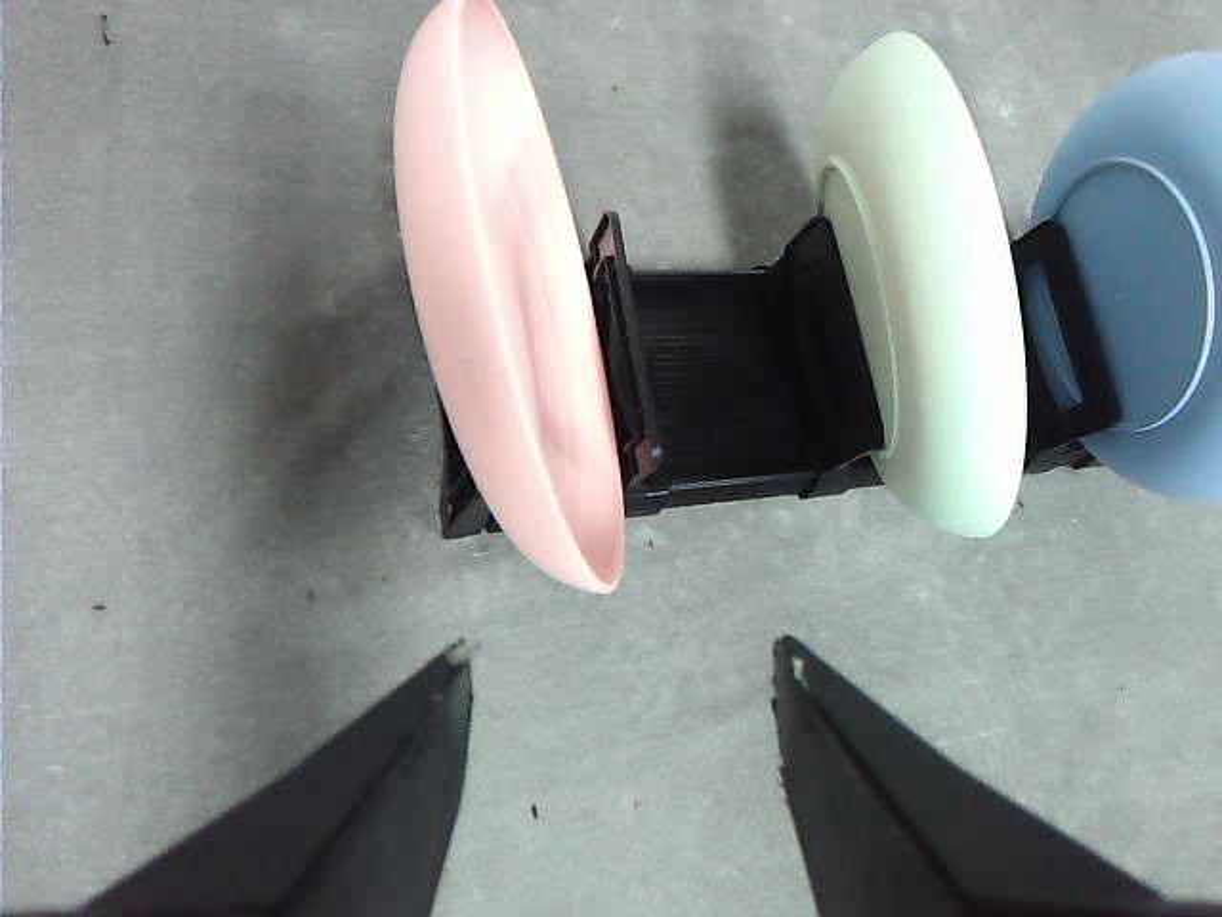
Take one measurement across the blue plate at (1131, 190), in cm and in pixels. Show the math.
Real size ≈ 17.5 cm
Opposite edges: (1127, 79), (1127, 476)
Size in the image = 476 - 79 = 397 px
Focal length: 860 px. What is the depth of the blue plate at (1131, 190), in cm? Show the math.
Distance = focal length · real size / size in the image = 860 · 17.5 / 397 = 37.9 cm
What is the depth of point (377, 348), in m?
0.379
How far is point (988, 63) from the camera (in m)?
0.556
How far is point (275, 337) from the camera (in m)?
0.366
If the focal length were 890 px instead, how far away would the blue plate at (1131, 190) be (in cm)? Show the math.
Distance = focal length · real size / size in the image = 890 · 17.5 / 397 = 39.2 cm
